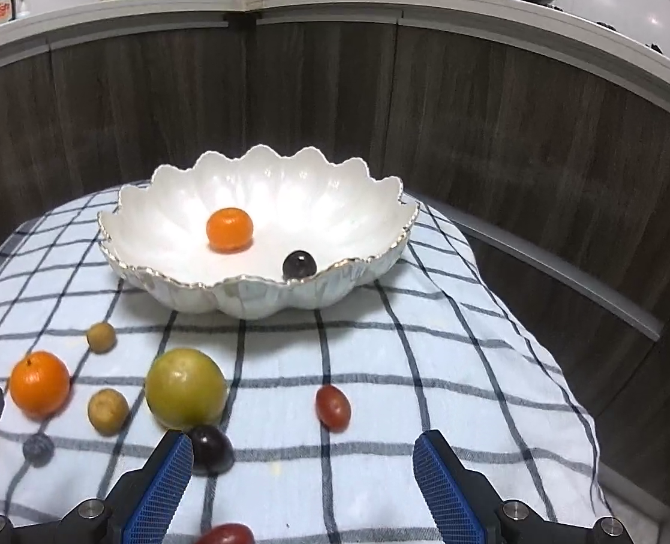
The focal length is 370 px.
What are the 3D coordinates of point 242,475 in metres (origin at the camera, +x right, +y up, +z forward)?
(-0.049, -0.108, 0.171)

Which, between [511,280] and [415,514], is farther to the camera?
[511,280]

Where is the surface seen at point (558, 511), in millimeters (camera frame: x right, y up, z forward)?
(127, -122, 142)

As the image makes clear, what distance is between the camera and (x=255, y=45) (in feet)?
2.378

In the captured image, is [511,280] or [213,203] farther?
[511,280]

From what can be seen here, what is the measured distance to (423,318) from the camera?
294 millimetres

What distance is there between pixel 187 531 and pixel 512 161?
0.616 meters

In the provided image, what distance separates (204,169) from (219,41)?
495 millimetres

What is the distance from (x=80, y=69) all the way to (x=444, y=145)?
65.5 centimetres

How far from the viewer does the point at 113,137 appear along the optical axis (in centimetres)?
59.3

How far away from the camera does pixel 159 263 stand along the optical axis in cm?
31.9

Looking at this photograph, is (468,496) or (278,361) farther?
(278,361)

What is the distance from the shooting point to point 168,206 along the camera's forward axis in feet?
1.229

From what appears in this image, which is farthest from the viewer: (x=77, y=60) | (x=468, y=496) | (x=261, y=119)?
(x=261, y=119)

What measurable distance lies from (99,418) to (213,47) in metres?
0.792

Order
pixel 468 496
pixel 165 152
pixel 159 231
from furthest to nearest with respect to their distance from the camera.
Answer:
pixel 165 152, pixel 159 231, pixel 468 496

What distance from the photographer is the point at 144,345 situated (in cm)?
24.6

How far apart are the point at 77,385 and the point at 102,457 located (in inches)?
2.66

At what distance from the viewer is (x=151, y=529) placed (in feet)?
0.216

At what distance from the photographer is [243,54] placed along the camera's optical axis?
75.1cm

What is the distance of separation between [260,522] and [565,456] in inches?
7.35

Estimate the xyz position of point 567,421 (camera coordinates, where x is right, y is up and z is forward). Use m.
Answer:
(0.164, -0.094, 0.204)

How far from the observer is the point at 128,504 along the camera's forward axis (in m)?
0.063
